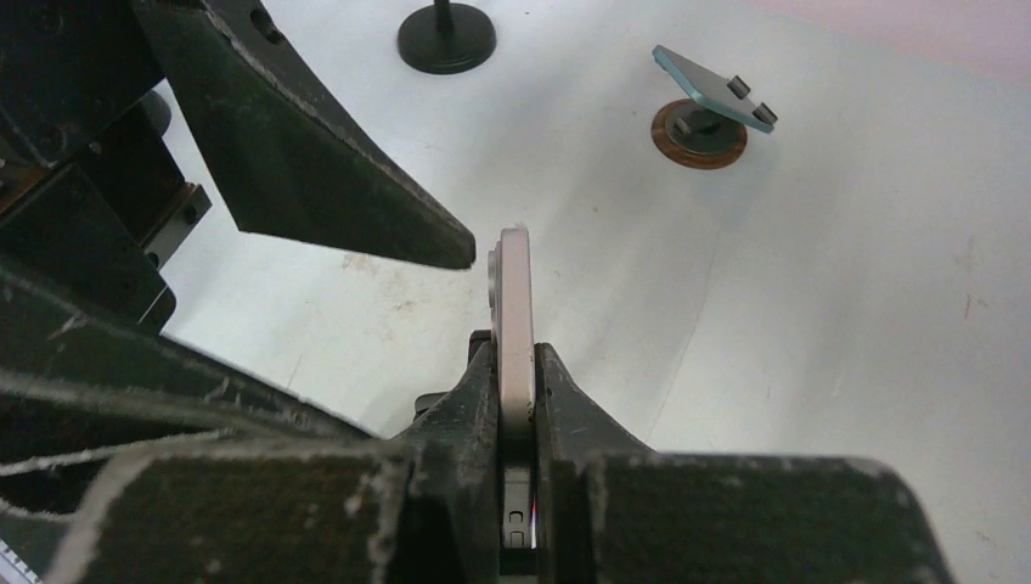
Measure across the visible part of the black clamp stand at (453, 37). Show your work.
Actual span ≈ 11.0 cm
Opposite edges: (398, 37), (495, 37)
Span in pixels = 495 − 398 = 97 px
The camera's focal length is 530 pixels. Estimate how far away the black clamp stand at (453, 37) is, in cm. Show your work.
Depth = focal length × actual span ÷ span in pixels = 530 × 11.0 ÷ 97 = 60.1 cm
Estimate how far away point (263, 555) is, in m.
0.03
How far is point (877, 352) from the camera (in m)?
0.41
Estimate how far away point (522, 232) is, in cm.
13.9
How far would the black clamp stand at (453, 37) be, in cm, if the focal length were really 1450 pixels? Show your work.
Depth = focal length × actual span ÷ span in pixels = 1450 × 11.0 ÷ 97 = 164.4 cm
